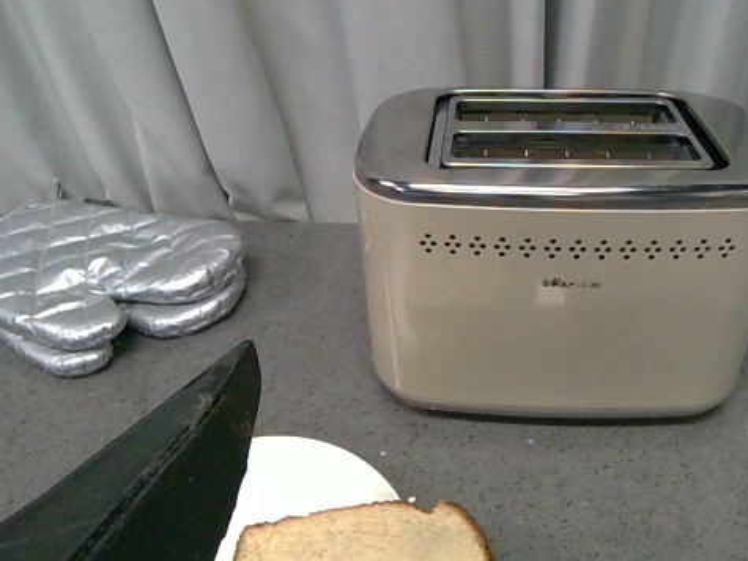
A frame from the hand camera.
The bread at <388, 544> is not as close as the toaster at <570, 245> to which side edge of the photo, right or left? Return JSON.
Answer: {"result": "right"}
Scanning this photo from bottom to top, which do you reach first, the bread at <388, 544> or the toaster at <570, 245>? Return JSON.
Answer: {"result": "the bread"}
Rejecting the object shown higher in the frame, which of the bread at <388, 544> or the toaster at <570, 245> would be chosen? Return JSON.
Answer: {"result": "the bread"}
Tap the bread at <388, 544> on its left side, camera view. Does the bread at <388, 544> end up closer or farther, relative to the toaster at <570, 245>? Return JSON.
Answer: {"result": "closer"}
